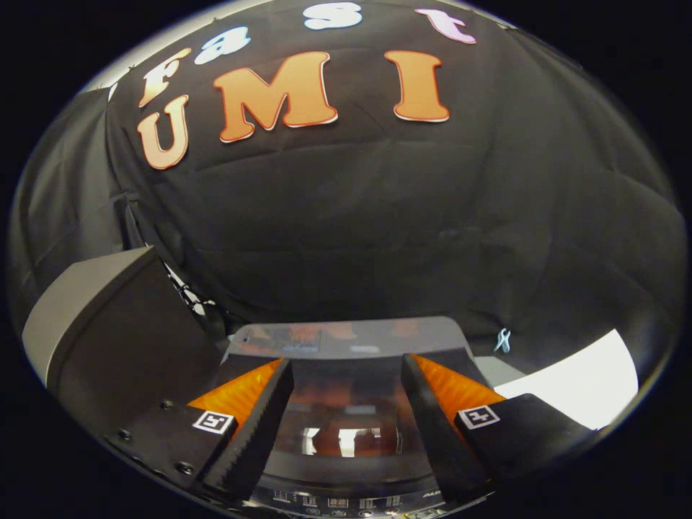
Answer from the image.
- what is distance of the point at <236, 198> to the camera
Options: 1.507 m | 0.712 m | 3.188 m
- 0.712 m
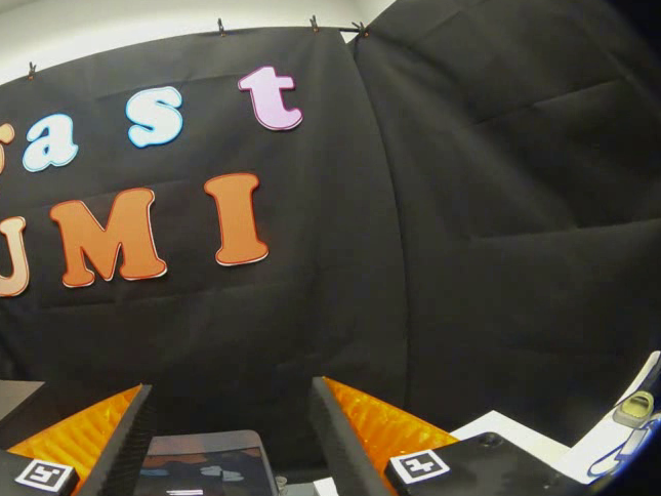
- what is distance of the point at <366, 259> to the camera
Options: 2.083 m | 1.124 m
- 1.124 m
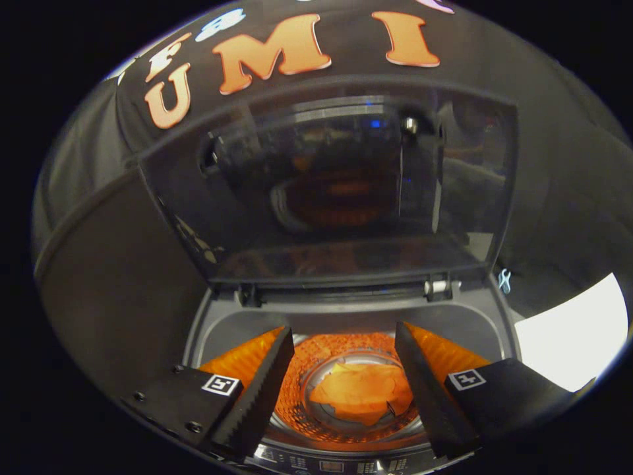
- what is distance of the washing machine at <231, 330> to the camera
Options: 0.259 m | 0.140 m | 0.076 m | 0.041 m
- 0.259 m
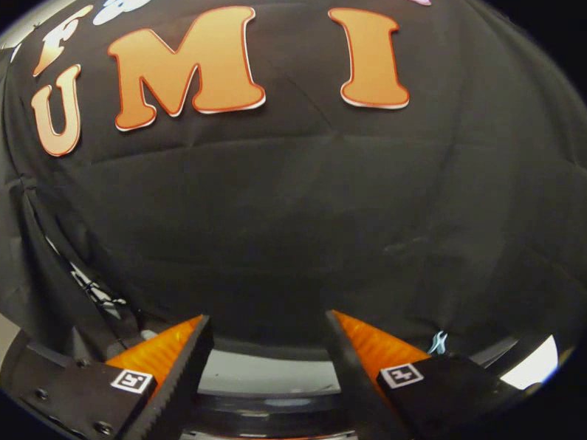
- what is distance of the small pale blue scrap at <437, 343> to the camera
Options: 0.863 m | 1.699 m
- 0.863 m
